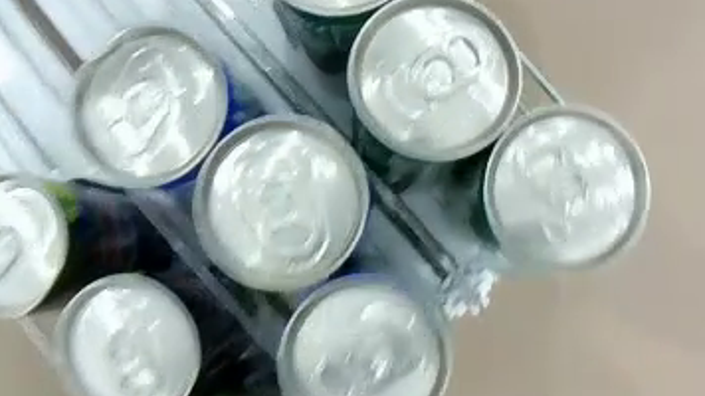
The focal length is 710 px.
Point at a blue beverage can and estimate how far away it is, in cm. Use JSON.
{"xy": [155, 99], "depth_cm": 21.2}
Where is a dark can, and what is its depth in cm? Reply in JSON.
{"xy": [28, 238], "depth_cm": 23.1}
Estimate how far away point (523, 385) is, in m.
0.357
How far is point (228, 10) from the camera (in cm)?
34.0
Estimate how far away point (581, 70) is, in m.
0.342
